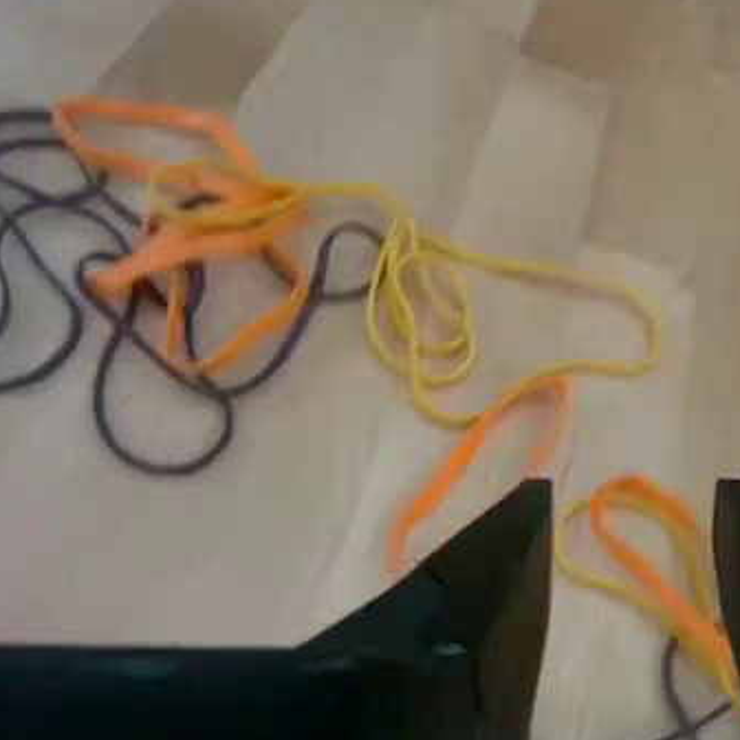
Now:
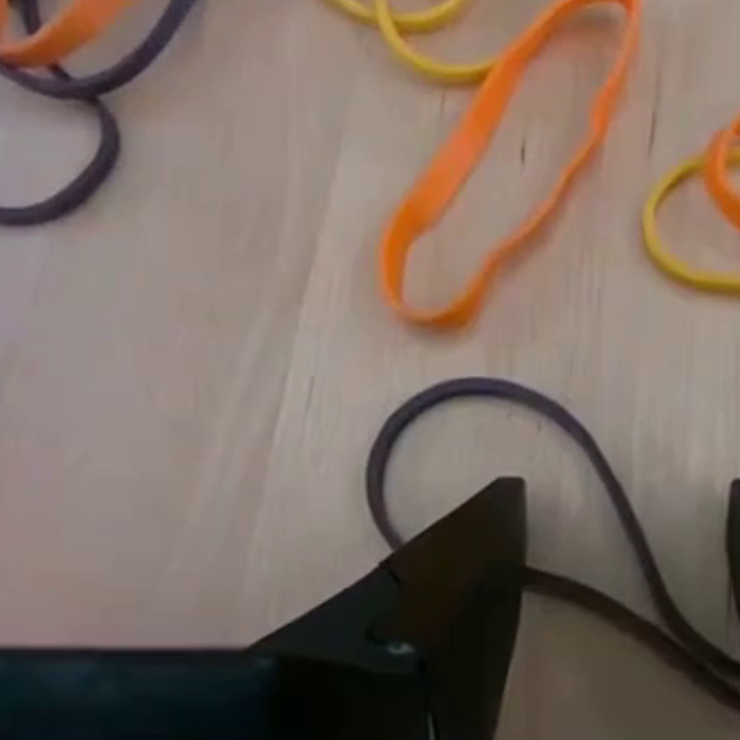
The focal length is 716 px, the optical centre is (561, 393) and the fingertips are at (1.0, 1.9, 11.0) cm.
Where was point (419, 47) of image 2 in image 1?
[433, 398]
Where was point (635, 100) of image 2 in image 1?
[556, 456]
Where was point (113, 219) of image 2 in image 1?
[222, 480]
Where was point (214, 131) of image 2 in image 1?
[294, 432]
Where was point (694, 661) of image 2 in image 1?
out of view
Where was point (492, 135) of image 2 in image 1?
[468, 464]
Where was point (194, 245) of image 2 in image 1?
[273, 507]
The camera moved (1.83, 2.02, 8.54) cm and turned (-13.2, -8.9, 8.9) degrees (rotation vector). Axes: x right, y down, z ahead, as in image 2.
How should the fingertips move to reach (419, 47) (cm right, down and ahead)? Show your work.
Same point in image 1: (433, 398)
Lens distortion: small
Without the rotation = (433, 398) rotated by (13.2, 8.9, -8.9) degrees = (533, 243)
Disparity in y = 243 − 47 = 196 px
Pixels from centre = 243 − 393 = -150 px
Depth = (focal length × move down − pixels from centre × move ahead) / disparity = (716 × 2.02 − (-150) × 8.54) / 196 = (1446.32 − (-1281)) / 196 = 2727.32 / 196 = 13.9 cm
Right of the camera = (x − centre x) × depth / focal length = (419 − 561) × 13.9 / 716 = -2.8 cm
Down from the camera = (y − centre y) × depth / focal length = (47 − 393) × 13.9 / 716 = -6.7 cm
From the fingertips = (right, down, depth) − fingertips = (-2.8, -6.7, 13.9) − (1.0, 1.9, 11.0) = (-3.8, -8.6, 2.9) cm
Between the fingers? no
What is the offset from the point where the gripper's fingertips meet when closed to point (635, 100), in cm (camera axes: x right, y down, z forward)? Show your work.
Same point in image 1: (556, 456)
Lens distortion: small
Without the rotation = (556, 456) rotated by (13.2, 8.9, -8.9) degrees = (665, 281)
Disparity in y = 281 − 100 = 181 px
Pixels from centre = 281 − 393 = -112 px
Depth = (focal length × move down − pixels from centre × move ahead) / disparity = (716 × 2.02 − (-112) × 8.54) / 181 = (1446.32 − (-956.48)) / 181 = 2402.8 / 181 = 13.3 cm
Right of the camera = (x − centre x) × depth / focal length = (635 − 561) × 13.3 / 716 = 1.4 cm
Down from the camera = (y − centre y) × depth / focal length = (100 − 393) × 13.3 / 716 = -5.4 cm
From the fingertips = (right, down, depth) − fingertips = (1.4, -5.4, 13.3) − (1.0, 1.9, 11.0) = (0.4, -7.3, 2.3) cm
Between the fingers? no
